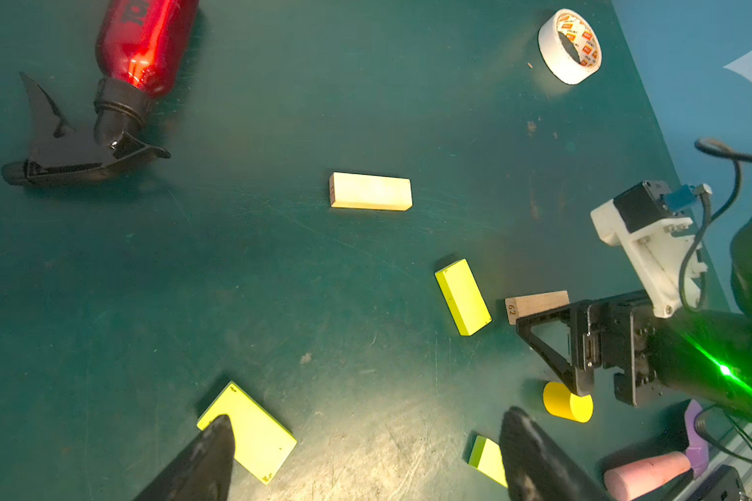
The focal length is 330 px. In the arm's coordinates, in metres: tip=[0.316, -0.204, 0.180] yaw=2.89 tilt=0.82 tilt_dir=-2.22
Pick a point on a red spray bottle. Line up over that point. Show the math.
Red spray bottle: at (142, 41)
Where the gripper would land: (277, 370)
Error right in the image ≈ -0.106 m
Error up in the image ≈ 0.199 m
Image right, in the arm's axes = (cos(yaw), sin(yaw)) = (cos(2.89), sin(2.89)) = (-0.969, 0.249)
Image up, in the arm's axes = (-sin(yaw), cos(yaw)) = (-0.249, -0.969)
Move = error right × image right + error up × image up = -0.106 × (-0.969, 0.249) + 0.199 × (-0.249, -0.969) = (0.053, -0.219) m
Target = tip + move = (0.316, -0.204) + (0.053, -0.219) = (0.369, -0.423) m
Length of the move = √(0.053² + (-0.219)²) = 0.225 m
Lined up already (within 0.02 m)? 0.225 ≥ 0.02, so no
